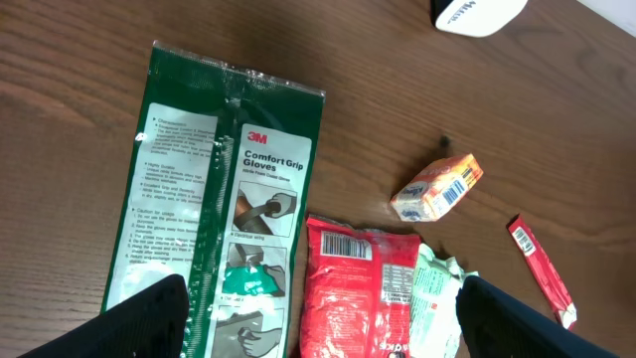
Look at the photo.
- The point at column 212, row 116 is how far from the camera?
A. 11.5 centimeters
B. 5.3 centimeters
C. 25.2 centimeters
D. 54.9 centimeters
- C
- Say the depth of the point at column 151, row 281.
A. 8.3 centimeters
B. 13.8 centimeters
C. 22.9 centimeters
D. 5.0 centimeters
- C
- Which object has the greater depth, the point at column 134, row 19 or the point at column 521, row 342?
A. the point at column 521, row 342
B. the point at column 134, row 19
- B
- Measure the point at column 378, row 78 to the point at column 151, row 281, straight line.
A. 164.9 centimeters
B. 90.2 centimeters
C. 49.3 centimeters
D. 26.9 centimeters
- D
